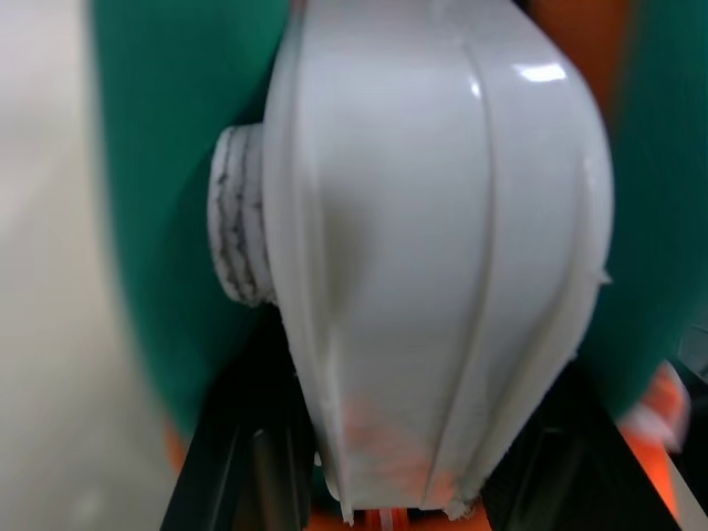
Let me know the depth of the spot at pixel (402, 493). 7.3 cm
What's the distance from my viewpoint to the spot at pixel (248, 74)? 5.8 cm
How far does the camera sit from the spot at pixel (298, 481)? 6.4 cm
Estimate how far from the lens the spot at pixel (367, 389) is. 5.7 cm
